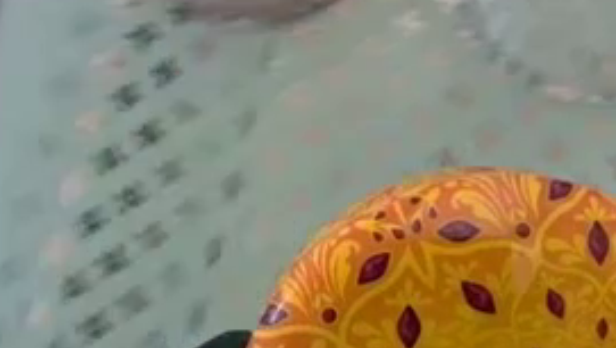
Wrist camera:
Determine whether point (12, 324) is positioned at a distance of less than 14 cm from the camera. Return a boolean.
false
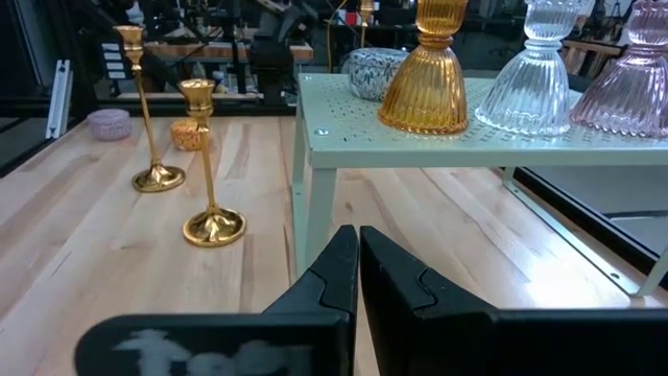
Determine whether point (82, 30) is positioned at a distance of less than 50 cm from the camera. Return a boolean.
false
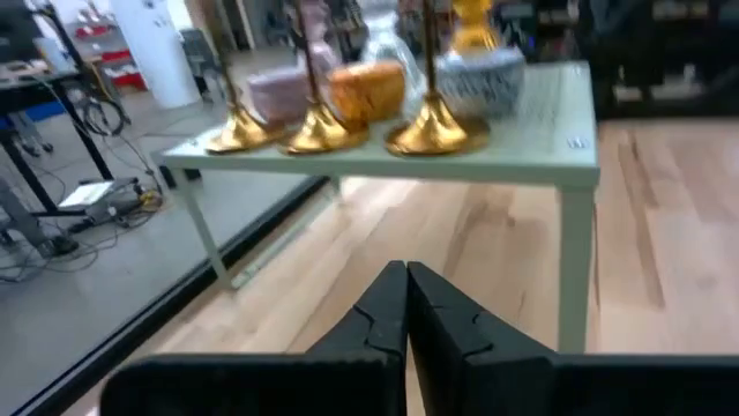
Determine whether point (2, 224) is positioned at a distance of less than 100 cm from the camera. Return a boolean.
false
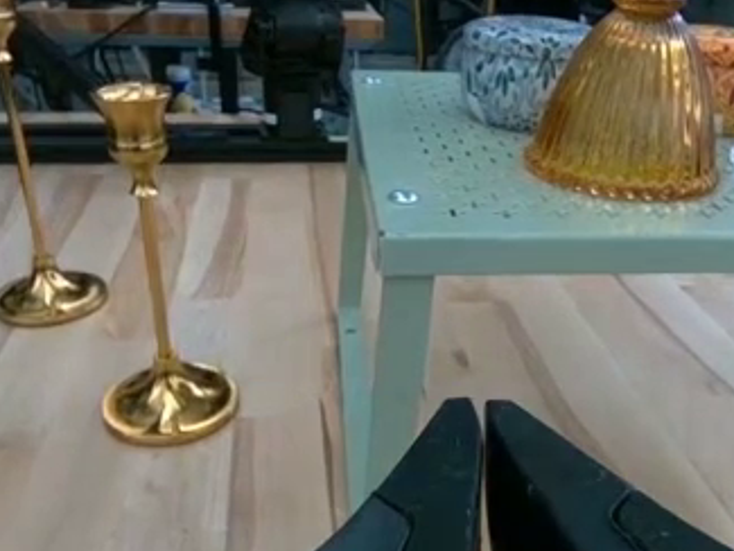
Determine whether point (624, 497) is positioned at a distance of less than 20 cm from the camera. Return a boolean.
true
